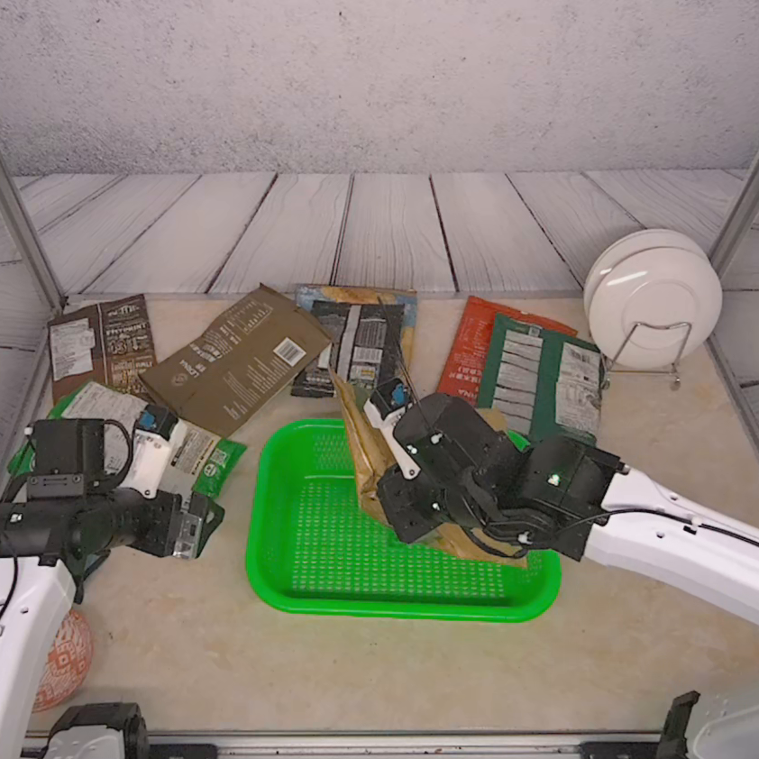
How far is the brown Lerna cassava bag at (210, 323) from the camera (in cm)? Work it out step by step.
Real span: about 23.0 cm
Edge pixels: (158, 364), (262, 282)
Span in pixels = sqrt((262 - 158)^2 + (364 - 282)^2) = 132 px
Focal length: about 680 px
Distance from the camera = focal length * real span / span in pixels = 680 * 23.0 / 132 = 118.5 cm
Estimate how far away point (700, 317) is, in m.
1.035
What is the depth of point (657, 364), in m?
1.088
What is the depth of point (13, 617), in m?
0.481
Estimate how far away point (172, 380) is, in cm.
108.1
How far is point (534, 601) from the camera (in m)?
0.788
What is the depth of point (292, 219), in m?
1.142
